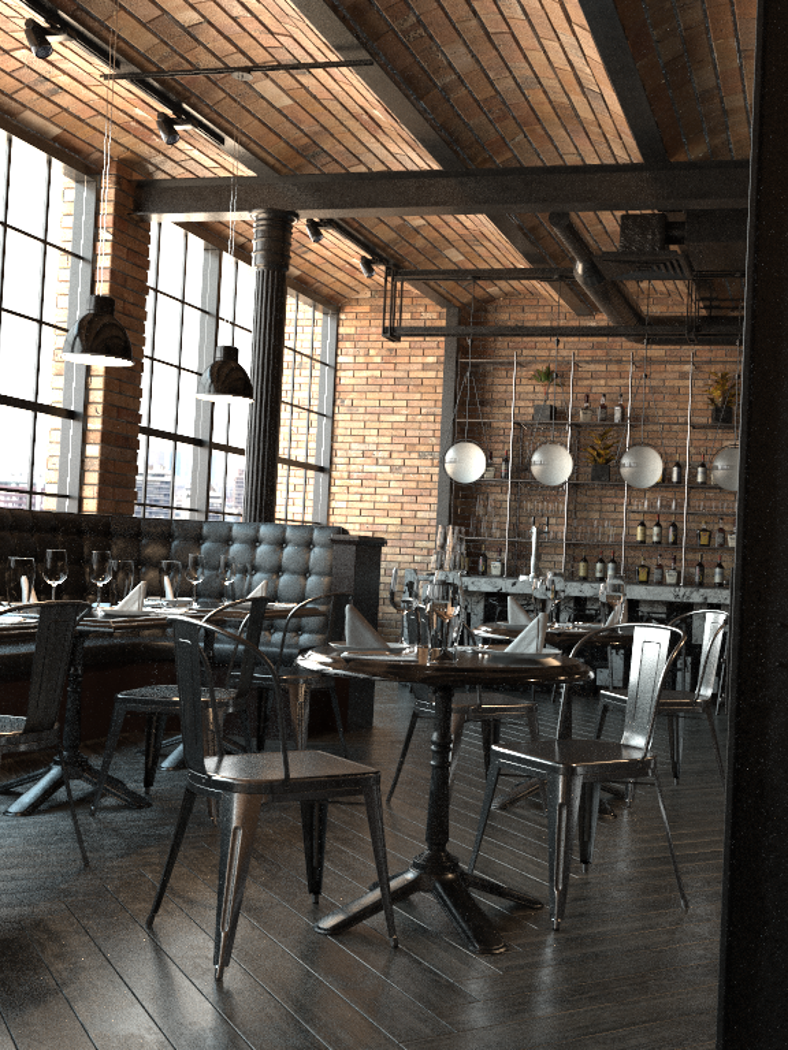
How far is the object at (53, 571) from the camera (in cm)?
478.1
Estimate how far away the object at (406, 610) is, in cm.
369.3
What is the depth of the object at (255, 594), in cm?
596.2
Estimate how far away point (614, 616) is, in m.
5.31
